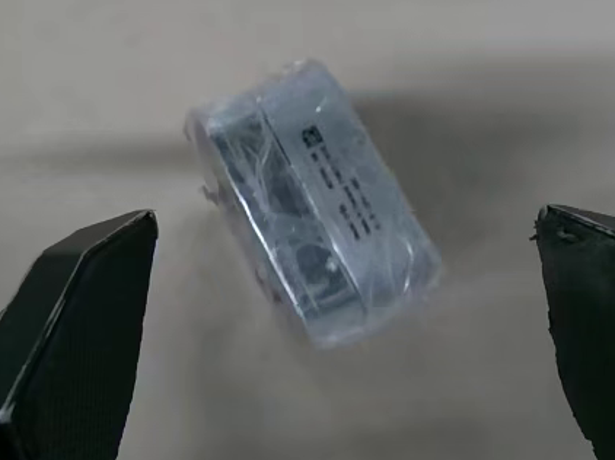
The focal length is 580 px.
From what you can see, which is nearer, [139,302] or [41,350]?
[41,350]

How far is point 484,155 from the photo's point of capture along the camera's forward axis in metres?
0.131

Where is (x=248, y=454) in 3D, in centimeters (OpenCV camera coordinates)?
(-1.1, 4.0, 10.5)

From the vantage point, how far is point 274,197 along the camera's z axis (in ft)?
0.315

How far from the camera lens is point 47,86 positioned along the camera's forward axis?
0.124 metres

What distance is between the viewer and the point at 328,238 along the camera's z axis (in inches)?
3.76

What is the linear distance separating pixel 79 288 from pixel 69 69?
7.6 centimetres

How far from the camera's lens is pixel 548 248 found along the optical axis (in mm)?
98

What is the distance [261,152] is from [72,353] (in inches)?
1.80

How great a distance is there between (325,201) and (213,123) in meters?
0.024

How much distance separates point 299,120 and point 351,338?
38 mm

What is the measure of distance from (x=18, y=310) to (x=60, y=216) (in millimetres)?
60

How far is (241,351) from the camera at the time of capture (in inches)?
4.43

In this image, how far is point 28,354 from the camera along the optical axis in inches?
2.38

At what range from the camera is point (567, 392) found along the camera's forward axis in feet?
0.297

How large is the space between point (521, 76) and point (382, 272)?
0.243 feet

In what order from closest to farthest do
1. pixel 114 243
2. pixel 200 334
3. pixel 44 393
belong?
1. pixel 44 393
2. pixel 114 243
3. pixel 200 334

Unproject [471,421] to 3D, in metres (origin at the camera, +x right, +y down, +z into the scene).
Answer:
(0.028, 0.033, 0.102)

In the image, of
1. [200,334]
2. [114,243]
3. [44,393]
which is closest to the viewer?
[44,393]

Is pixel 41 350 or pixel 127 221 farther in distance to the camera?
pixel 127 221

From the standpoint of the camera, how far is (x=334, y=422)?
108 millimetres

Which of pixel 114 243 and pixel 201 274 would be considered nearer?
pixel 114 243

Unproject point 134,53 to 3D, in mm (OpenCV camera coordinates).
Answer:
(-40, -41, 128)
